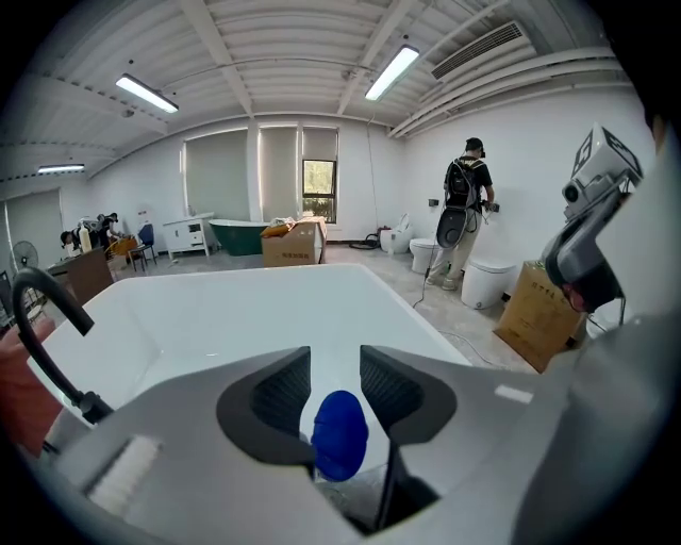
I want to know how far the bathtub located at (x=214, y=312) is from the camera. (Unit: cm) Looks like 67cm.
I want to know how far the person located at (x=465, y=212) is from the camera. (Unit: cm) Looks like 130cm.
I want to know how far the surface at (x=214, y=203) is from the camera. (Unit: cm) Looks like 278cm.
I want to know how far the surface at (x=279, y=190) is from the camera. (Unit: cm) Looks like 311cm.
